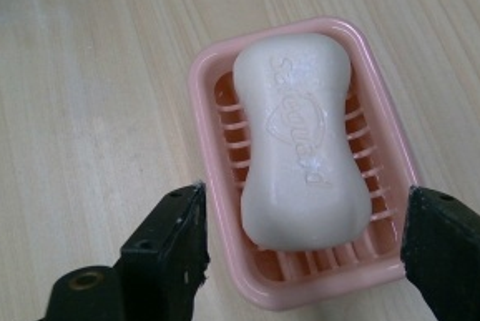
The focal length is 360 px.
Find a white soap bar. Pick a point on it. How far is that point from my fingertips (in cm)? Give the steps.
Where the fingertips would meet: pixel (298, 203), depth ≈ 11.2 cm
White soap bar: pixel (306, 200), depth ≈ 13.2 cm
Ahead = object depth - fingertip depth = 13.2 - 11.2 = 2.0 cm
Right of the fingertips ≈ 0.4 cm
Down from the fingertips ≈ 0.0 cm
Total distance = sqrt(ahead^2 + right^2 + down^2) = sqrt(2.0^2 + 0.4^2 + 0.0^2) = 2.0 cm
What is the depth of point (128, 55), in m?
0.21
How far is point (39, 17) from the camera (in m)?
0.22
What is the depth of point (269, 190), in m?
0.14
